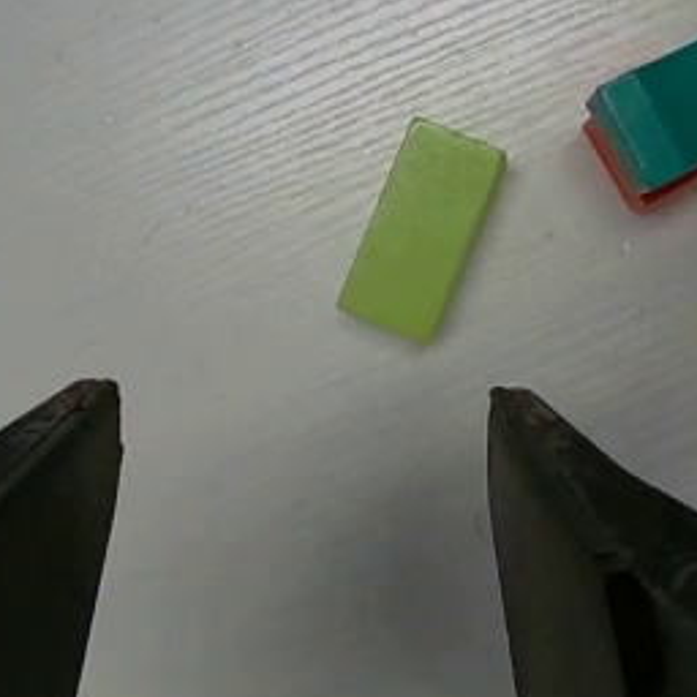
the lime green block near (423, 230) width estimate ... 2.6 centimetres
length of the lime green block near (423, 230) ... 5.1 centimetres
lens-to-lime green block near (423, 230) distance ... 25.8 centimetres
